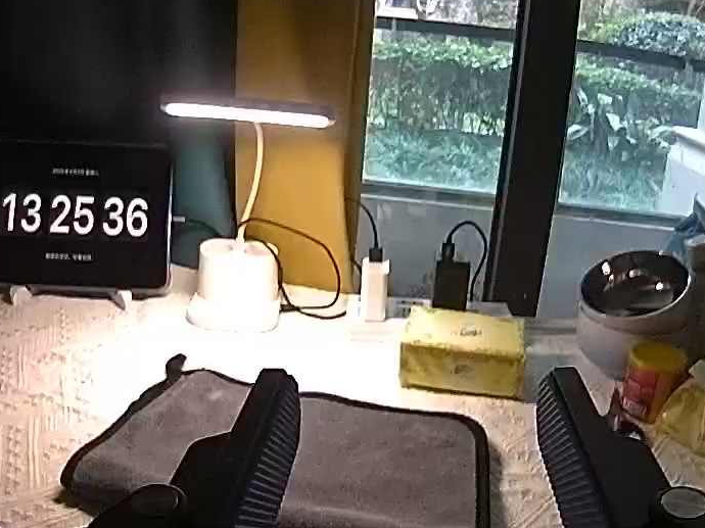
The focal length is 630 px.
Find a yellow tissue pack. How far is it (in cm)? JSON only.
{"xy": [452, 352], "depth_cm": 58.9}
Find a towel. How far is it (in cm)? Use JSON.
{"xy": [383, 486], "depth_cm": 43.7}
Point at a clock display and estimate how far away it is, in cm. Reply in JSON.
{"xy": [65, 214], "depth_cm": 68.1}
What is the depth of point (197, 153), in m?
0.727
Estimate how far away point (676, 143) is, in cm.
247.8
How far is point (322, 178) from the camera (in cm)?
69.7
